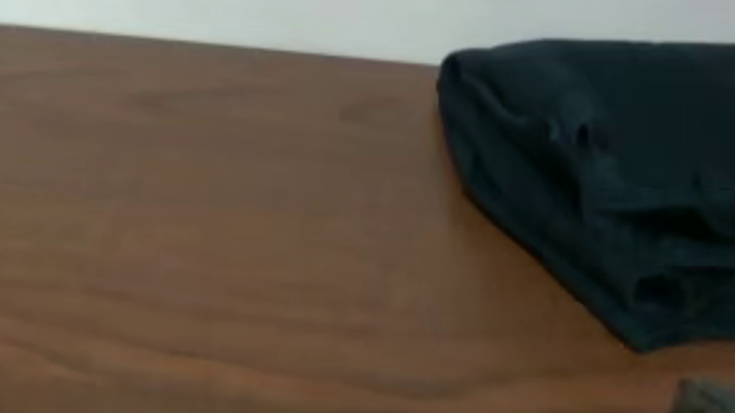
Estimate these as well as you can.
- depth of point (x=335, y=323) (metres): 0.372
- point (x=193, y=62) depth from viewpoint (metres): 0.583
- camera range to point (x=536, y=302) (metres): 0.404
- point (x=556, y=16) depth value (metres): 0.598
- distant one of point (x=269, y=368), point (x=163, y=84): point (x=163, y=84)
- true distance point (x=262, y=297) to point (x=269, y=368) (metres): 0.045
